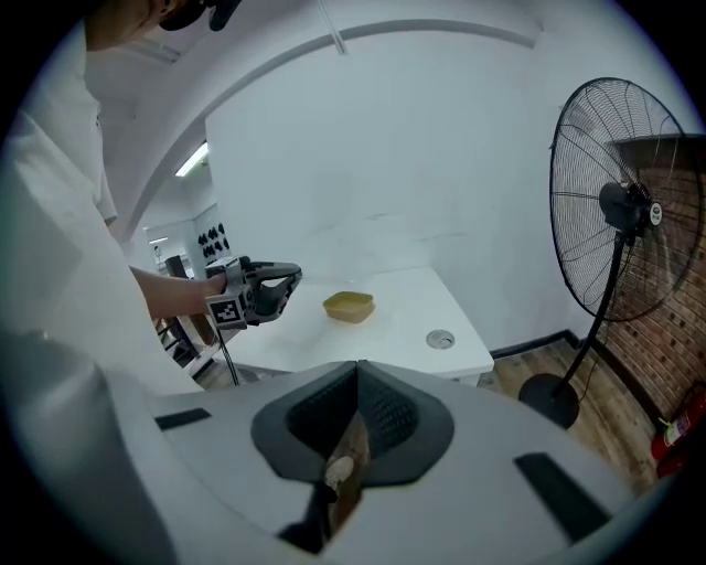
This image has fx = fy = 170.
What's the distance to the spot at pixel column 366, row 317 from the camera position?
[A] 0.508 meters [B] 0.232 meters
[A]
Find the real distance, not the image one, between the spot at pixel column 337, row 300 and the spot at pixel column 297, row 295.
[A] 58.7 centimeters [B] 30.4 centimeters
[B]
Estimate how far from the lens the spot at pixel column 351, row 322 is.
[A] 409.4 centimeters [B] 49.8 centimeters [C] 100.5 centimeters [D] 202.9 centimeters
[B]
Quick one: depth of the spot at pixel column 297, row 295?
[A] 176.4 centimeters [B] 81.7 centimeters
[B]
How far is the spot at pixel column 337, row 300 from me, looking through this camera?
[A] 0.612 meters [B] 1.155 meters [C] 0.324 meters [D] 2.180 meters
[A]
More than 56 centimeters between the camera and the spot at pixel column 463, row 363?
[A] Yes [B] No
[B]
